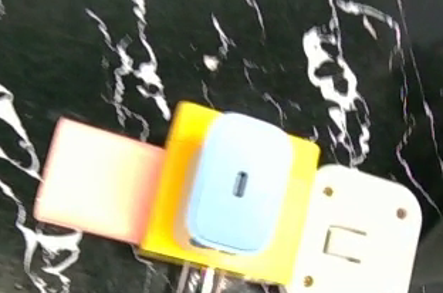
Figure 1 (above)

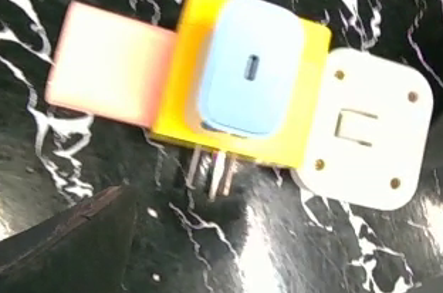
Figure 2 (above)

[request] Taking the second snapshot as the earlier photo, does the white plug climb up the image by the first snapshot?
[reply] No
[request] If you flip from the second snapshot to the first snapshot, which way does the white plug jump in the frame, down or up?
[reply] Down
